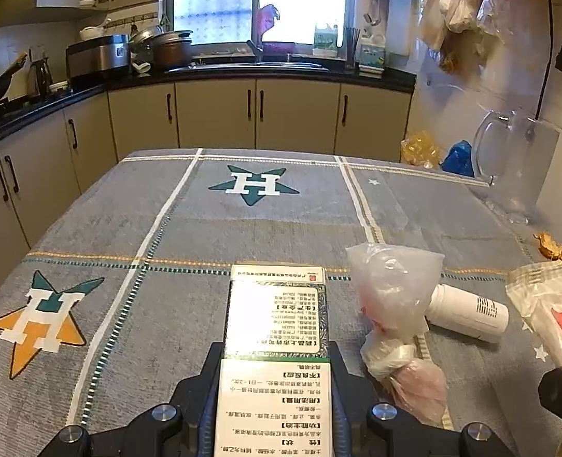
Say the depth of the spot at 453,395. (in metres) Answer: 0.155 meters.
Figure out the depth difference between the spot at 218,34 and the closer spot at 316,430
(in metres) Answer: 1.670 meters.
If I'm looking through this camera, how far away is the spot at 158,231? (in metres) Answer: 0.284 meters.
distance camera the spot at 525,272
(in metres) Answer: 0.131 meters.
Please compare the spot at 17,175 and the spot at 20,365 and say which is nearer to the camera. Answer: The spot at 20,365.
Estimate the real-world distance between the spot at 17,175 and the spot at 158,231. (in metres) Answer: 0.897 meters.
